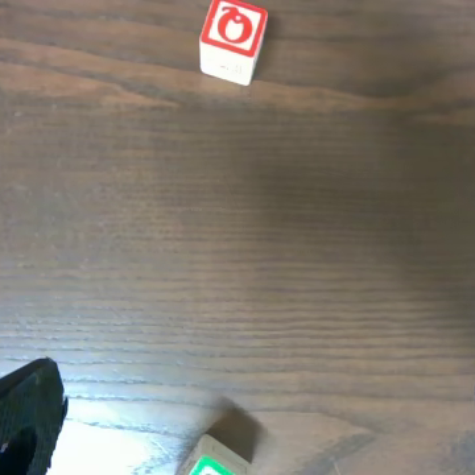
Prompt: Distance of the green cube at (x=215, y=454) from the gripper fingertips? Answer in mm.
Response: Around 125 mm.

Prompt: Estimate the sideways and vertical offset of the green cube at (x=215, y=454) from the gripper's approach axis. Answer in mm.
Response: 23 mm to the left / 104 mm down.

